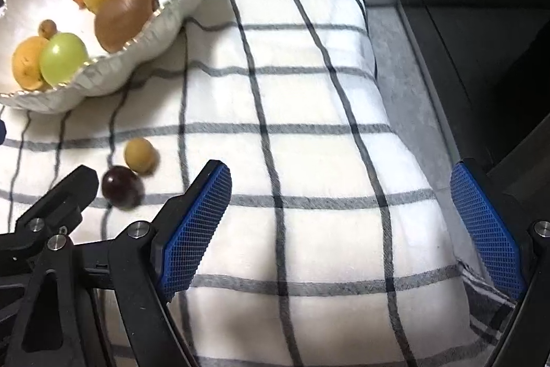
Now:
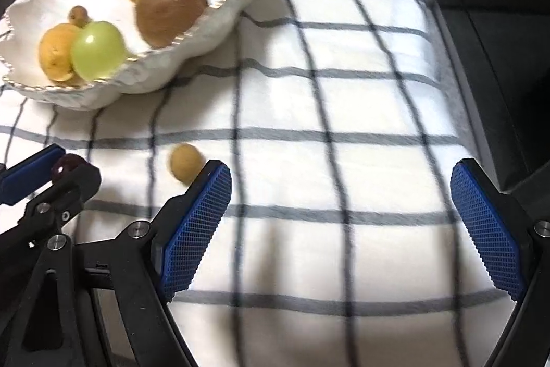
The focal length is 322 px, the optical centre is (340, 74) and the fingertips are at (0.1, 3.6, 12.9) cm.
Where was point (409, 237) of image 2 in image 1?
[338, 220]
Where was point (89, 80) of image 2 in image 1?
[54, 84]
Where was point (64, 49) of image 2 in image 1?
[34, 59]
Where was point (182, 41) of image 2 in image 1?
[130, 46]
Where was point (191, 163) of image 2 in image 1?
[143, 157]
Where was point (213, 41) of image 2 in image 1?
[160, 45]
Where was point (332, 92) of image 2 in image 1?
[269, 87]
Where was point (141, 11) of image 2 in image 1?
[100, 21]
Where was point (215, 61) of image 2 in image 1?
[166, 64]
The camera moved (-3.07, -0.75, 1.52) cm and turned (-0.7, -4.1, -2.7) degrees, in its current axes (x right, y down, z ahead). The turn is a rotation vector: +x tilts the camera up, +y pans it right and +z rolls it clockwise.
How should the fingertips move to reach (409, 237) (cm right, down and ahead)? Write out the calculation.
Match in image 1: (338, 220)
Lens distortion: too large to triangulate
Depth ≈ 16.2 cm
Right of the camera ≈ 3.9 cm
Down from the camera ≈ 9.2 cm
From the fingertips = (right, down, depth) - fingertips = (3.9, 9.2, 16.2) - (0.1, 3.6, 12.9) = (3.8, 5.6, 3.3) cm
Would the fingertips close on that exact spot? no
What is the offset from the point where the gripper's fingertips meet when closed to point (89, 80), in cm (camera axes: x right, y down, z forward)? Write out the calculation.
Match in image 1: (54, 84)
Lens distortion: too large to triangulate
Depth ≈ 18.9 cm
Right of the camera ≈ -18.9 cm
Down from the camera ≈ 0.4 cm
From the fingertips = (right, down, depth) - fingertips = (-18.9, 0.4, 18.9) - (0.1, 3.6, 12.9) = (-19.0, -3.2, 6.0) cm
Would the fingertips close on that exact spot? no
